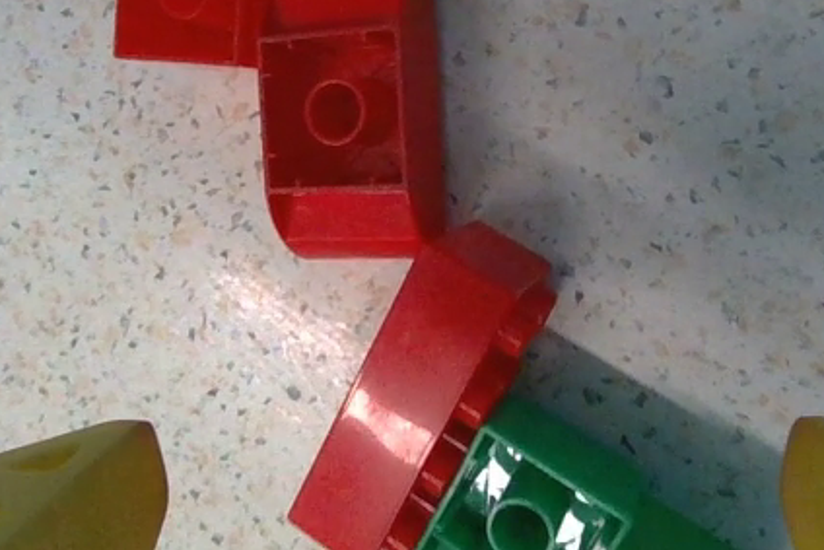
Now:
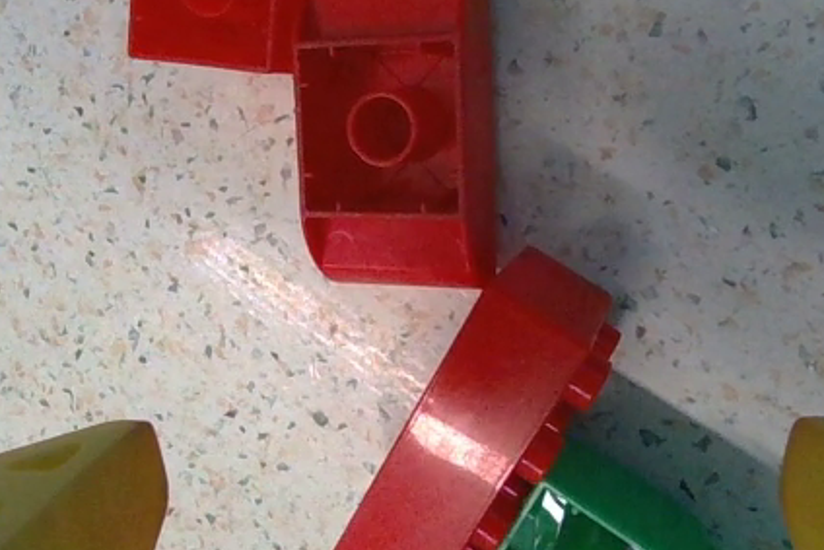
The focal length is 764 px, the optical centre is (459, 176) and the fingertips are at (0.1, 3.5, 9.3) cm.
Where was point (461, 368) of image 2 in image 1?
[402, 323]
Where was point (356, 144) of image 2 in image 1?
[313, 126]
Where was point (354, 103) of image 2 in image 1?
[311, 90]
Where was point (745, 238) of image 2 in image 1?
[668, 204]
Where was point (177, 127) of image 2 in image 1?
[163, 127]
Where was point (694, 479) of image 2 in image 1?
[634, 433]
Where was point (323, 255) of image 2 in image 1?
[287, 230]
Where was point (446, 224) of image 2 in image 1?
[393, 195]
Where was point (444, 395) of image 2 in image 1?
[387, 349]
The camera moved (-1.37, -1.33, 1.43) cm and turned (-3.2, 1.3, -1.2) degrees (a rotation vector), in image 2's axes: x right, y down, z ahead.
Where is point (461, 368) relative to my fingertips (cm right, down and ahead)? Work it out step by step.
In image 1: (402, 323)
Lens distortion: small
Without the rotation = (402, 323) rotated by (3.2, -1.3, 1.2) degrees = (383, 278)
Disparity in y = 278 - 368 = -90 px
Pixels from centre = 278 - 176 = 102 px
Depth = (focal length * move down - pixels from centre * move ahead) / disparity = (764 * (-1.33) - 102 * 1.43) / (-90) = (-1016.12 - 145.86) / (-90) = -1161.98 / (-90) = 12.9 cm
Right of the camera = (x - centre x) * depth / focal length = (461 - 459) * 12.9 / 764 = 0.0 cm
Down from the camera = (y - centre y) * depth / focal length = (368 - 176) * 12.9 / 764 = 3.2 cm
Offset = (right, down, depth) - fingertips = (0.0, 3.2, 12.9) - (0.1, 3.5, 9.3) = (-0.1, -0.3, 3.6) cm
If I closed now, would that point be between the fingertips? no
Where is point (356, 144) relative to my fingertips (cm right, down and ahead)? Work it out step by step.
In image 1: (313, 126)
Lens distortion: small
Without the rotation = (313, 126) rotated by (3.2, -1.3, 1.2) degrees = (296, 79)
Disparity in y = 79 - 144 = -65 px
Pixels from centre = 79 - 176 = -97 px
Depth = (focal length * move down - pixels from centre * move ahead) / disparity = (764 * (-1.33) - (-97) * 1.43) / (-65) = (-1016.12 - (-138.71)) / (-65) = -877.41 / (-65) = 13.5 cm
Right of the camera = (x - centre x) * depth / focal length = (356 - 459) * 13.5 / 764 = -1.8 cm
Down from the camera = (y - centre y) * depth / focal length = (144 - 176) * 13.5 / 764 = -0.6 cm
Offset = (right, down, depth) - fingertips = (-1.8, -0.6, 13.5) - (0.1, 3.5, 9.3) = (-1.9, -4.1, 4.2) cm
If I closed now, would that point be between the fingertips? no
